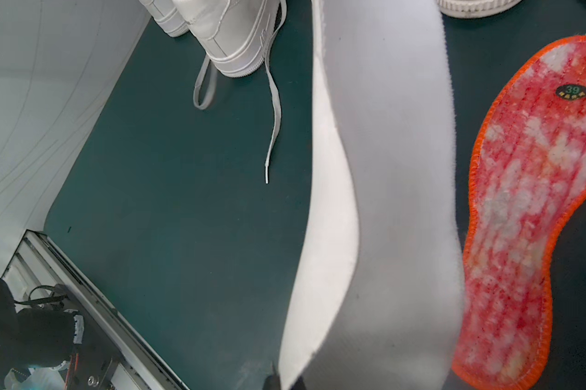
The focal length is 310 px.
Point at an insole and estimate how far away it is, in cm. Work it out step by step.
Position in the image: (553, 129)
Edges: (466, 381), (584, 35)
Size in the image = √((584 − 466)² + (381 − 35)²) = 366 px
True size ≈ 24.5 cm
Depth = focal length × true size / size in the image = 310 × 24.5 / 366 = 20.8 cm
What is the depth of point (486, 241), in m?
0.210
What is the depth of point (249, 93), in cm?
40.1
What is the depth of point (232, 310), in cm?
30.8
